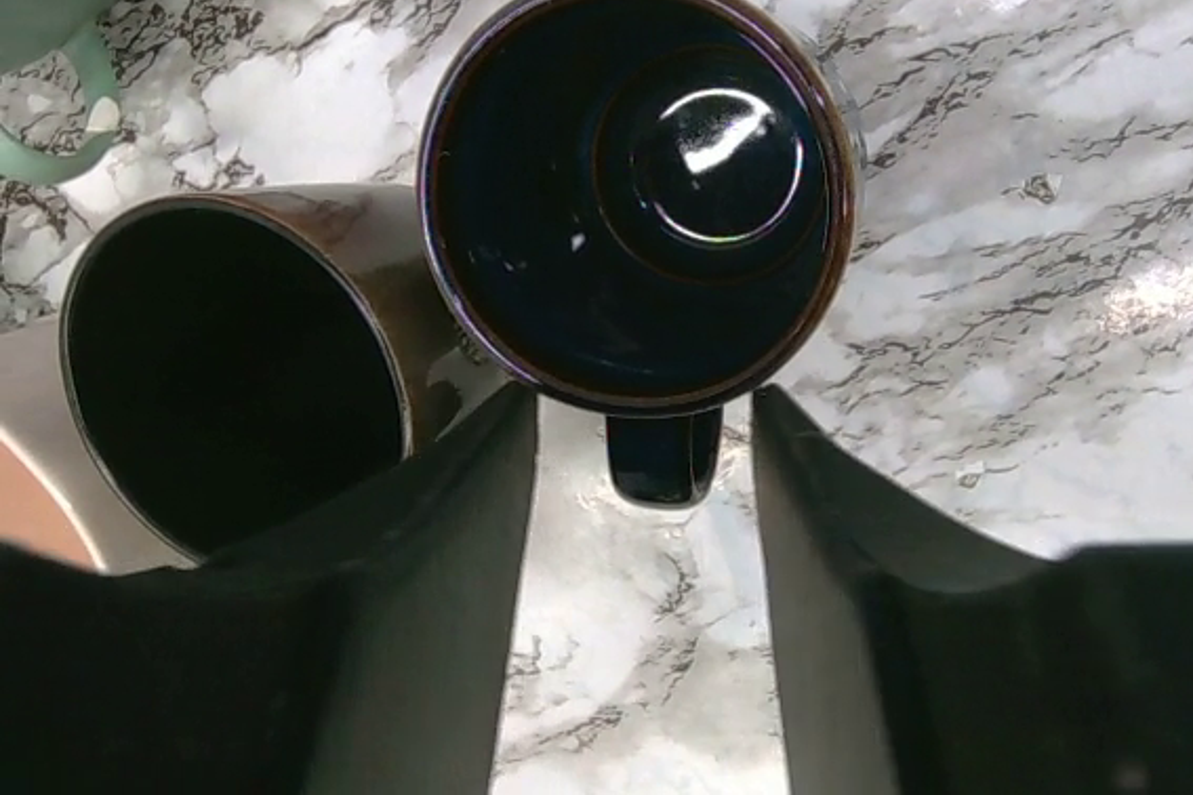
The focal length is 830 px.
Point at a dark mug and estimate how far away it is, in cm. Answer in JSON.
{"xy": [632, 188], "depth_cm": 17.7}
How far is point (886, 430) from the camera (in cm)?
19.7
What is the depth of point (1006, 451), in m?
0.192
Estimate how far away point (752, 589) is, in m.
0.217
